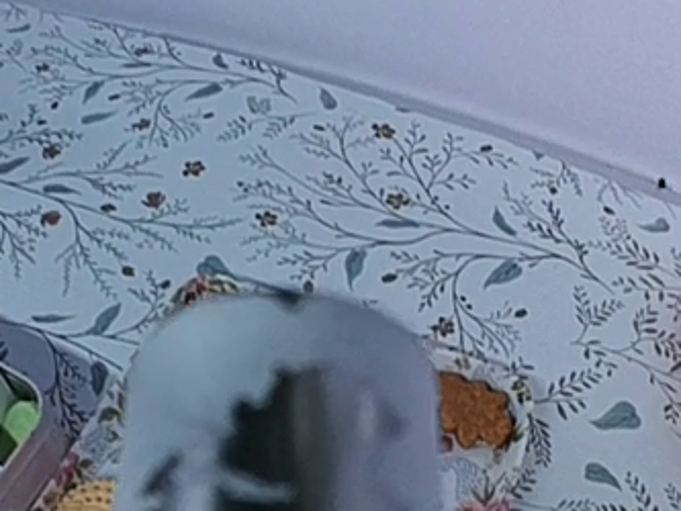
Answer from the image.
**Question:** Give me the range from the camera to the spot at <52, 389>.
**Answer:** Roughly 14.4 inches

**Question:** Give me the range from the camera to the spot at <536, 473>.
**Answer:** Roughly 13.7 inches

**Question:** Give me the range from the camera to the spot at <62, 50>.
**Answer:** Roughly 23.5 inches

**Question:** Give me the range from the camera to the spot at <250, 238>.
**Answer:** Roughly 17.6 inches

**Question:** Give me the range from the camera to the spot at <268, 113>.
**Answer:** Roughly 21.1 inches

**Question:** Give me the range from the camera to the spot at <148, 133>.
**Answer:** Roughly 20.3 inches

